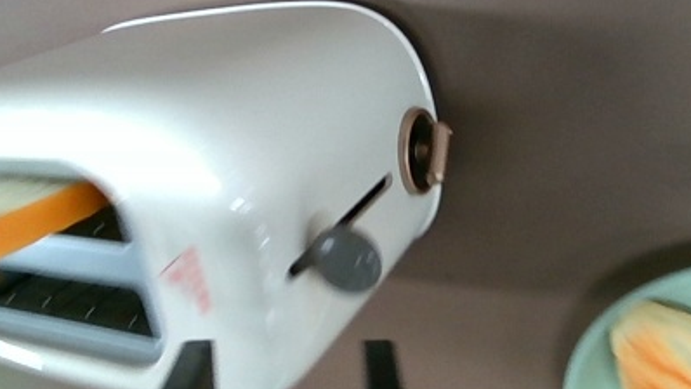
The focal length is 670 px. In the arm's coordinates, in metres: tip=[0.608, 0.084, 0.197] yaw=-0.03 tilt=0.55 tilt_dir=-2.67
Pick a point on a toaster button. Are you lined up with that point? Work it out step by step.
Toaster button: pixel (346, 259)
Spot straight below the gripper: (512, 100)
Offset right in the image ≈ -0.016 m
Offset up in the image ≈ -0.010 m
Image right, in the arm's axes = (cos(yaw), sin(yaw)) = (cos(-0.03), sin(-0.03)) = (1.000, -0.030)
Image up, in the arm's axes = (-sin(yaw), cos(yaw)) = (0.030, 1.000)
Move = offset right × image right + offset up × image up = -0.016 × (1.000, -0.030) + (-0.010) × (0.030, 1.000) = (-0.016, -0.010) m
New position = tip + move = (0.608, 0.084) + (-0.016, -0.010) = (0.592, 0.074) m
Distance to move = √((-0.016)² + (-0.010)²) = 0.019 m
Lined up (within 0.02 m)? 0.019 < 0.02, so yes
